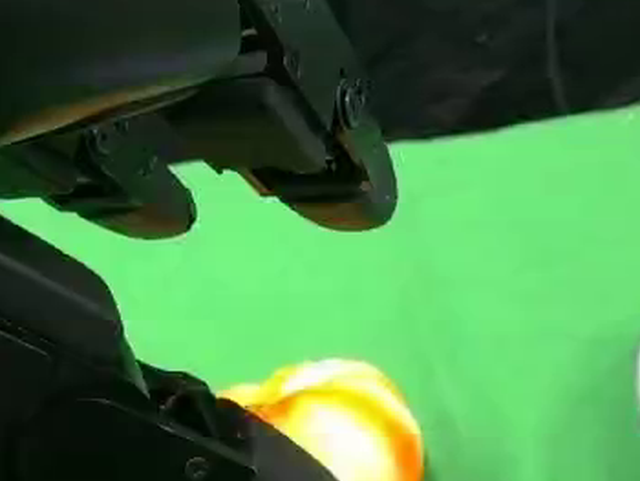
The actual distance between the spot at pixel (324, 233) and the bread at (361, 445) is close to 21.8 centimeters.
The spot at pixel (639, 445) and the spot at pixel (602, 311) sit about 7.9 centimeters from each other.
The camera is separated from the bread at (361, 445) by 21.5 centimeters.
